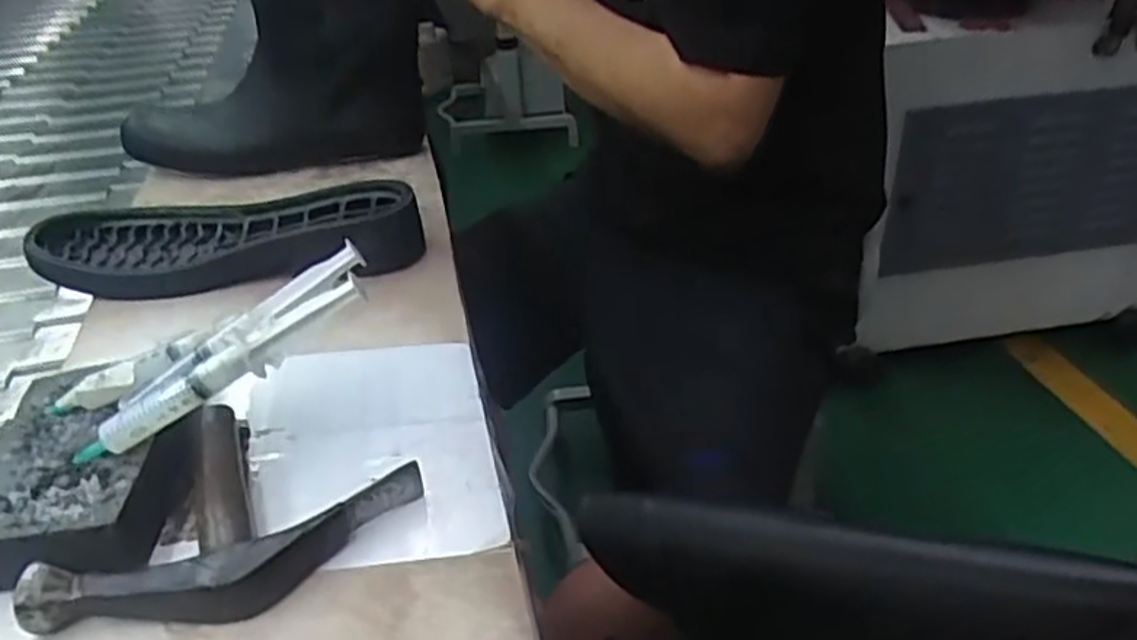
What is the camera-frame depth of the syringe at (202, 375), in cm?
40.7
